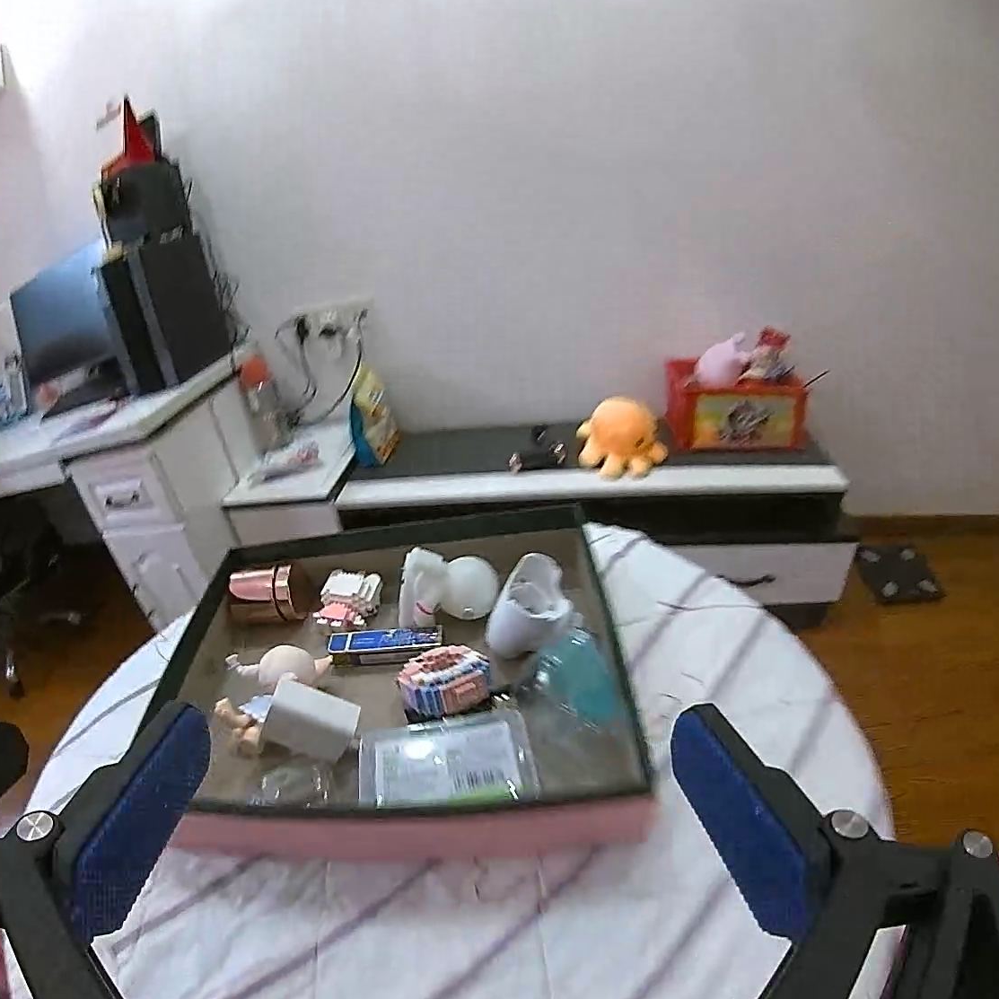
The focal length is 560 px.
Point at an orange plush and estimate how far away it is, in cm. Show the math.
Pixel: (618, 433)
Endpoints: (617, 397), (624, 471)
Span in pixels = √((624 - 617)² + (471 - 397)²) = 74 px
Physical span ≈ 15.9 cm
Depth = focal length · physical span / span in pixels = 560 · 15.9 / 74 = 120.3 cm
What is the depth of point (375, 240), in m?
1.226
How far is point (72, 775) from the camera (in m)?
0.319
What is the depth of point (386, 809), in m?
0.226
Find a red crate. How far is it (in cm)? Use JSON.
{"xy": [749, 416], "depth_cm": 109.6}
